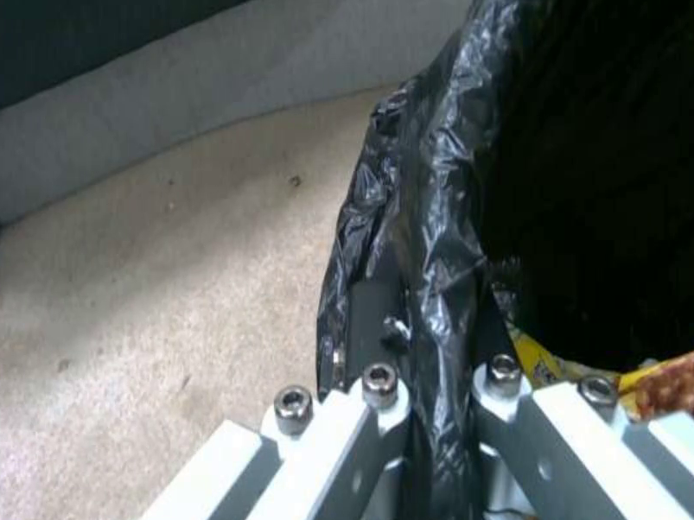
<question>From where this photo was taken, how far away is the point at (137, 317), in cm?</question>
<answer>roughly 48.2 centimeters</answer>
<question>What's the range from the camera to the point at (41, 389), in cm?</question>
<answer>roughly 45.7 centimeters</answer>
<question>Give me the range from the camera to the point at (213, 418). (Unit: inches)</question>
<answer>roughly 16.0 inches</answer>
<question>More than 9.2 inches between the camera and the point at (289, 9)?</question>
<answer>yep</answer>
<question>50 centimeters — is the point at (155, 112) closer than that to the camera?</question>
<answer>nope</answer>
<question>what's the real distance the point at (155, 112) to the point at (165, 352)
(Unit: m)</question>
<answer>roughly 0.283 meters</answer>
